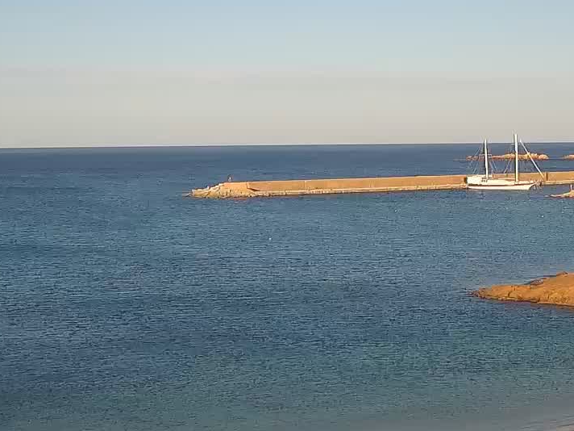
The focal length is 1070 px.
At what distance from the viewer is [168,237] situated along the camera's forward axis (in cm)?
7605

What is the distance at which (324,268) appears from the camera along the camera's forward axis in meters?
57.5

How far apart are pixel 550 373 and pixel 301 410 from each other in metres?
8.50

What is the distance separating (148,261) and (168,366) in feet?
92.1

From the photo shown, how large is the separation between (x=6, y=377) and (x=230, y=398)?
7181 mm

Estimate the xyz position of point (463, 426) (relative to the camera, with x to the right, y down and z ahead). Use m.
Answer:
(4.33, 5.17, 26.68)

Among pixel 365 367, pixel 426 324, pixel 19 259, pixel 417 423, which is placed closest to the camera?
pixel 417 423

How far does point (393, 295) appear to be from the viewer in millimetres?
47700

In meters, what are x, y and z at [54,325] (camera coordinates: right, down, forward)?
(-8.68, 4.09, 40.29)

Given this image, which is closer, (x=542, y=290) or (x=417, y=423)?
(x=417, y=423)

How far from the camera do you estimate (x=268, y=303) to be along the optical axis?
45919 mm

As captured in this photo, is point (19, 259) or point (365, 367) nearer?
point (365, 367)

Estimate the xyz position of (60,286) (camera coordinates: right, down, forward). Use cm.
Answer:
(-1057, 331, 5017)

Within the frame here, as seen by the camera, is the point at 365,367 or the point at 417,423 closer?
the point at 417,423

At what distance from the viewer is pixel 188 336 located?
125ft

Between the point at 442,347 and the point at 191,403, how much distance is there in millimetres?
10525

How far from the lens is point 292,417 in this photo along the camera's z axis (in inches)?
1086

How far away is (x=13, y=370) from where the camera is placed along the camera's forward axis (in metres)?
32.8

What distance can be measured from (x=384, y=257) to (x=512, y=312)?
774 inches

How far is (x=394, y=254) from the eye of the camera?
6347 cm

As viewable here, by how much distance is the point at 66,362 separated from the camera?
111 feet

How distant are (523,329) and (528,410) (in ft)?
36.4

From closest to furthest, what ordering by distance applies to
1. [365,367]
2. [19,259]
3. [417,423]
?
[417,423] < [365,367] < [19,259]
